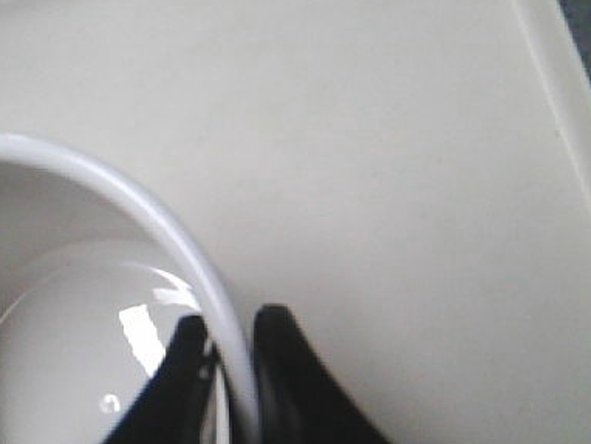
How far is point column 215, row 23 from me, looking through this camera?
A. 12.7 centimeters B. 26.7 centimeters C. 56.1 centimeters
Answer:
B
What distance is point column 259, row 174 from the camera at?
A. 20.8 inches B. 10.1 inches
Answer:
B
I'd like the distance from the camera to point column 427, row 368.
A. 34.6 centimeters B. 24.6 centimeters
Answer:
B
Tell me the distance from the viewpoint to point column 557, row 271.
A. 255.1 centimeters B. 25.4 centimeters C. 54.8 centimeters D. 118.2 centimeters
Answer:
B
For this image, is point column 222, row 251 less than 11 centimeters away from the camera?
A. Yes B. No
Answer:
B
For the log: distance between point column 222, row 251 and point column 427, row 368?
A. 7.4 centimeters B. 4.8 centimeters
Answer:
A
